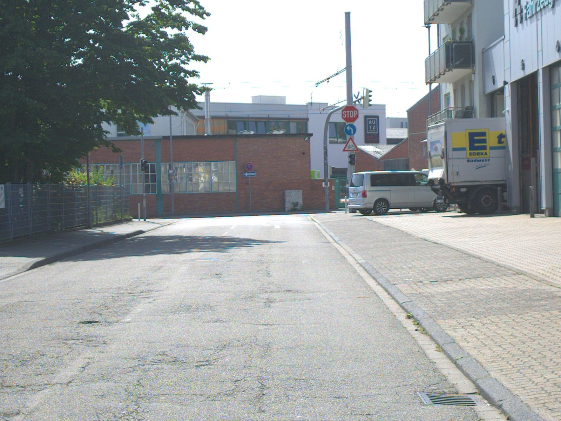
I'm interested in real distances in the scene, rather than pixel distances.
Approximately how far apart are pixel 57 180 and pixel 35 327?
82.9ft

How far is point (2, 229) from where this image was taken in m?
30.1

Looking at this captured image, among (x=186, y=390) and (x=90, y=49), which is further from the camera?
(x=90, y=49)

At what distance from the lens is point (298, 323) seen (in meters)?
13.5

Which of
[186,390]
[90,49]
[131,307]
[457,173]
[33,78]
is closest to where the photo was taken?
[186,390]

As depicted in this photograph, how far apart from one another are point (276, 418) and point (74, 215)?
32475mm

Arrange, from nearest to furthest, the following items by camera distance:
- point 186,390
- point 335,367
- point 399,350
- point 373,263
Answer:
point 186,390, point 335,367, point 399,350, point 373,263

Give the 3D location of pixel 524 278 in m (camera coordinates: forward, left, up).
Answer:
(17.54, -3.56, -0.99)

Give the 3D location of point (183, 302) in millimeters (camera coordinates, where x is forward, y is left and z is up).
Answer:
(15749, 1269, -1202)

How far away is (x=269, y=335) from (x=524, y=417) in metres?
4.85

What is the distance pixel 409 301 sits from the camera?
15.6m

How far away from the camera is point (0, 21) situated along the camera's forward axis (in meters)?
33.5

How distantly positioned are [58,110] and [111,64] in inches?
145

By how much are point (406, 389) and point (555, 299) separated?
19.1 ft

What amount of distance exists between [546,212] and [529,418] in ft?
104

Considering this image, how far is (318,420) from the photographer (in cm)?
815

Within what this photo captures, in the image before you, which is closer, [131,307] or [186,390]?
[186,390]

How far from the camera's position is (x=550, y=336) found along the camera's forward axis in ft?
37.8

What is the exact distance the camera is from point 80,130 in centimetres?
3726

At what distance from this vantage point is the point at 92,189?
43.9 metres

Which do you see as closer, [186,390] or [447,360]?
[186,390]

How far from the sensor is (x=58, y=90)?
34.8 meters

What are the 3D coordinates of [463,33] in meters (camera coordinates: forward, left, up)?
(55.99, -8.52, 8.22)
